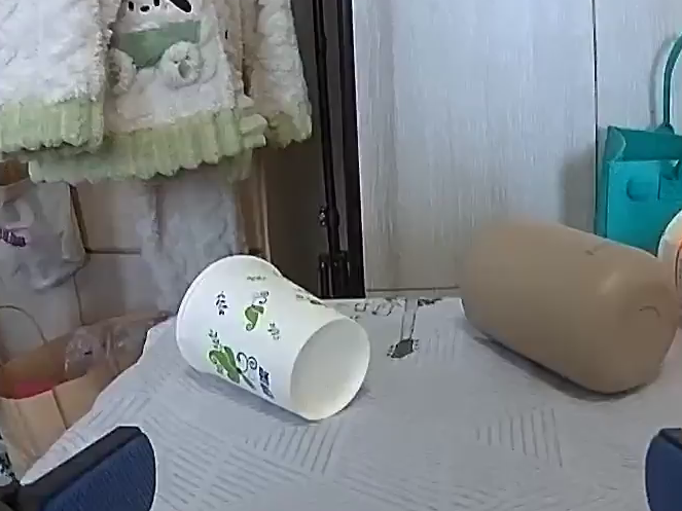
Suppose the lens faces north horizontally: is the teal felt tote more to the east or west of the image centre?
[A] east [B] west
[A] east
Towing the teal felt tote and the tan bottle at (x=590, y=309) away from the lens together, is the teal felt tote the trailing one?
[A] yes [B] no
[B] no
If this photo were rotated 180 degrees, which would then sit nearer the bottom edge, the tan bottle at (x=590, y=309) or the teal felt tote?
[A] the teal felt tote [B] the tan bottle
[A] the teal felt tote
If the true camera distance of the tan bottle at (x=590, y=309) were mistakenly recorded as the distance of the teal felt tote, would the recorded value for the teal felt tote be too high or too low?
[A] too high [B] too low
[B] too low
